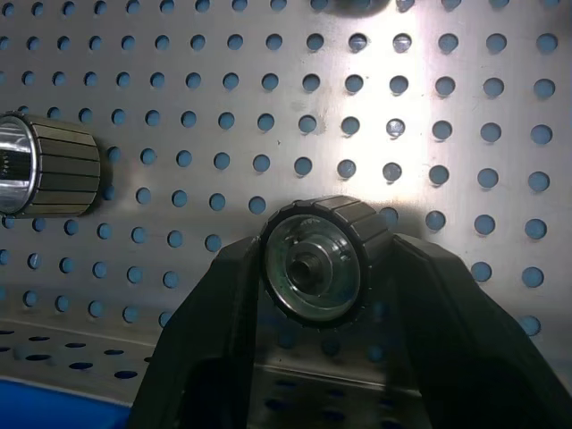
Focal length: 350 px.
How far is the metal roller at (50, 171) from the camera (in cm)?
12.9
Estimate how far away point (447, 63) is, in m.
0.119
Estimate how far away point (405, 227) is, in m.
0.119
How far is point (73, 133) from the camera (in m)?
0.132
